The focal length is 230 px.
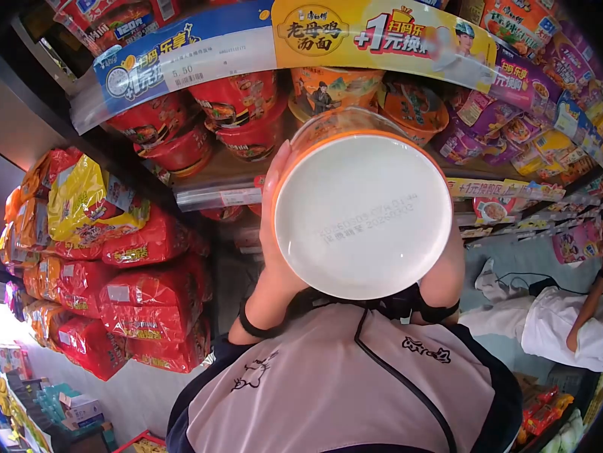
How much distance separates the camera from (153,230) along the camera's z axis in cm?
38.2

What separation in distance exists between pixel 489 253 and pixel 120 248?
2.01 m

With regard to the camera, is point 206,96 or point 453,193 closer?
point 206,96

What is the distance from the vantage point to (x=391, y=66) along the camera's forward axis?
147 millimetres

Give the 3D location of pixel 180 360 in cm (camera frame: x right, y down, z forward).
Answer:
(-26.7, 29.5, 40.0)

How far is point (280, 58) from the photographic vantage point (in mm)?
144

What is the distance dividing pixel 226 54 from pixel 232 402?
30.5cm

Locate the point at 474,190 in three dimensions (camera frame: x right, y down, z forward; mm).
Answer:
(377, -82, 398)

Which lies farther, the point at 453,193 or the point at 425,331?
the point at 453,193

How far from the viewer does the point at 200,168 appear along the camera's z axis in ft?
1.29

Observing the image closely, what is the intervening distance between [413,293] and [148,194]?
0.48 meters

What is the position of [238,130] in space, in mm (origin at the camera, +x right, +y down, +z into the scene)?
(-85, -131, 290)

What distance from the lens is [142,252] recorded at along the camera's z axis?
14.76 inches

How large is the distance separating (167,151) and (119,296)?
0.959 feet

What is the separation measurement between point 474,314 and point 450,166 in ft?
3.39

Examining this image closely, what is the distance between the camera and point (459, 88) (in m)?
0.27

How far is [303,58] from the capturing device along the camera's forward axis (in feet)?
0.48

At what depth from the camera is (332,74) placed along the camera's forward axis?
199mm

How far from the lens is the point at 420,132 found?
12.18 inches

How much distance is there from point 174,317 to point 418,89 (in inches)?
23.39
